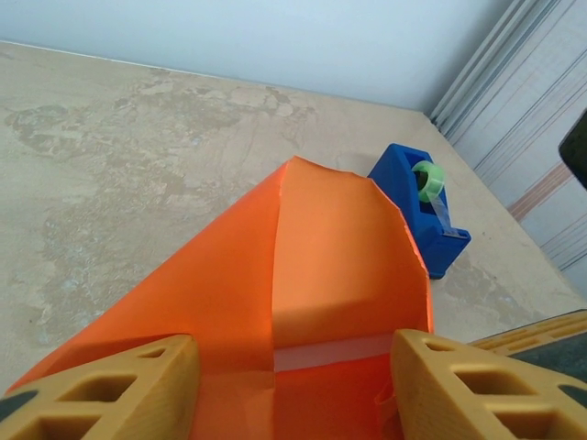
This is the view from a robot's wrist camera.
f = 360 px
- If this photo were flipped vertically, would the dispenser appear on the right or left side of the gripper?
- right
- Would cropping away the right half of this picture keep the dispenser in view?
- no
